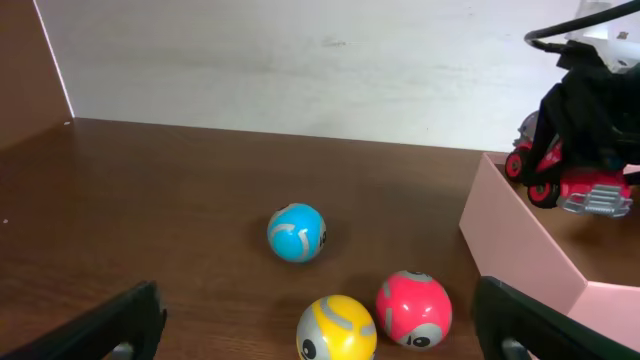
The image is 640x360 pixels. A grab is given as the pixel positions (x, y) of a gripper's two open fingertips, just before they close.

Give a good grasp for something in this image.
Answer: [[259, 230], [336, 241]]

